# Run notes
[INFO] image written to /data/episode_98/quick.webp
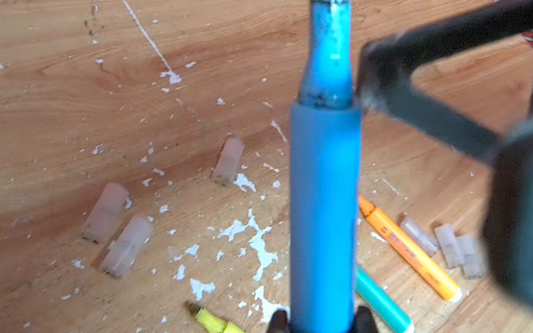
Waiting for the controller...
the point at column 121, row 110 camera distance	31.3 cm
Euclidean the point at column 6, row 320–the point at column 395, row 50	25.9 cm
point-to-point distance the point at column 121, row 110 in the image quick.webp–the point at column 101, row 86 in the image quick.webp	2.5 cm
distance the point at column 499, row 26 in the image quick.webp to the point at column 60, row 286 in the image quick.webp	27.0 cm
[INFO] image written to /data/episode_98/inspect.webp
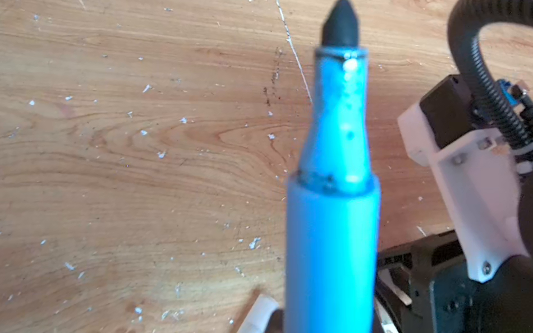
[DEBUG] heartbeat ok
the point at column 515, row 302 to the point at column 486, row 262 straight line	1.8 cm
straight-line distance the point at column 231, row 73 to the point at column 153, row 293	15.5 cm
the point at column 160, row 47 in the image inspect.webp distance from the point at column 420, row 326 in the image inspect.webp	23.9 cm
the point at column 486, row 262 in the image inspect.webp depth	16.9 cm
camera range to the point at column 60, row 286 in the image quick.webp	25.9 cm
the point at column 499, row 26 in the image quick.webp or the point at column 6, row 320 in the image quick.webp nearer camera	The point at column 499, row 26 in the image quick.webp
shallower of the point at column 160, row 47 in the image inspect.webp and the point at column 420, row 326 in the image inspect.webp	The point at column 420, row 326 in the image inspect.webp
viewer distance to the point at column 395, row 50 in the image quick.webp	9.3 cm
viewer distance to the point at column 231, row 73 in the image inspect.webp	29.9 cm
